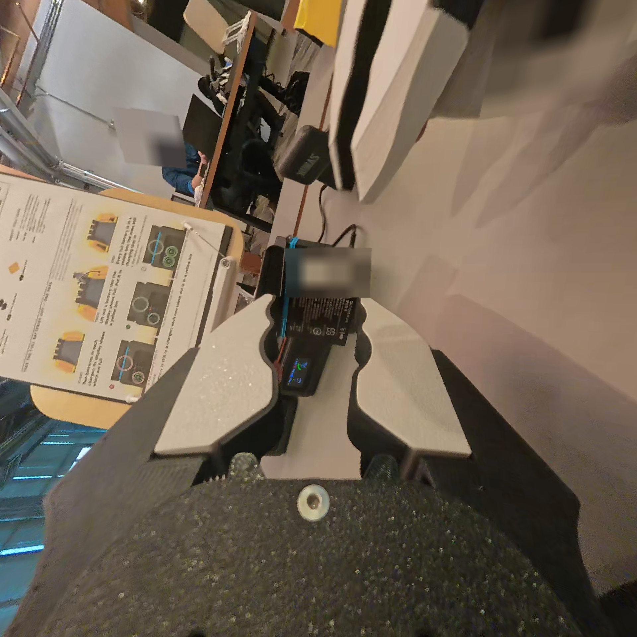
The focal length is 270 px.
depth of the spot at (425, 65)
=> 0.077m
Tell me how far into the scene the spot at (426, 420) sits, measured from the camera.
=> 0.069m
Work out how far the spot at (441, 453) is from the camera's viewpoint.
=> 0.062m
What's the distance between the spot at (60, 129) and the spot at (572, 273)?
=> 5.402m
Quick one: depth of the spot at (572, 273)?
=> 0.128m
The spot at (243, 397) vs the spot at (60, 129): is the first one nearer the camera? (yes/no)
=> Yes
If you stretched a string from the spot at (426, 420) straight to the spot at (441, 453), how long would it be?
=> 0.009m
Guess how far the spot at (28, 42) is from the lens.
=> 2.962m
